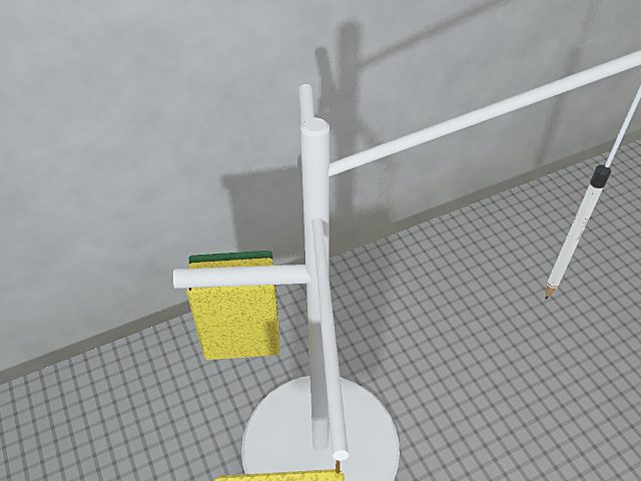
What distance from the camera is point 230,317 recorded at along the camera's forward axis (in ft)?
1.450

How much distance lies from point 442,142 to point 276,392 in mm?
383

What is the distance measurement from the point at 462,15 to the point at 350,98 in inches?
5.81

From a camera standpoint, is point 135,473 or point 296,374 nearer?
point 135,473

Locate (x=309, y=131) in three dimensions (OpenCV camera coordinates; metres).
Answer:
(-0.005, -0.054, 0.318)

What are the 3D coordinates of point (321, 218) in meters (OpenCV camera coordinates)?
(0.000, -0.012, 0.363)

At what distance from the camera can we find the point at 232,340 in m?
0.464

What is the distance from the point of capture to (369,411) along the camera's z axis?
25.09 inches

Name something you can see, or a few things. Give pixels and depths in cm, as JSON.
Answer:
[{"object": "sponge", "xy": [235, 310], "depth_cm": 43.6}, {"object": "pencil", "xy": [578, 225], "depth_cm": 38.5}]

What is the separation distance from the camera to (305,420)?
2.071 ft

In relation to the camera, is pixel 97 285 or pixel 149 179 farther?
pixel 97 285

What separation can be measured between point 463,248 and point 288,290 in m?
0.224

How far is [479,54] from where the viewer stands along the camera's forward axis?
73.7 centimetres

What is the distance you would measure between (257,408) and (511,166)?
525mm

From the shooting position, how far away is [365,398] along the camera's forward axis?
0.647 m

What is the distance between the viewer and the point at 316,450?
0.610m

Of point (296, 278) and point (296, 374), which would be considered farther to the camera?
point (296, 374)

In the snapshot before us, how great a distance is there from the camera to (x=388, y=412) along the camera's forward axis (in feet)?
2.099
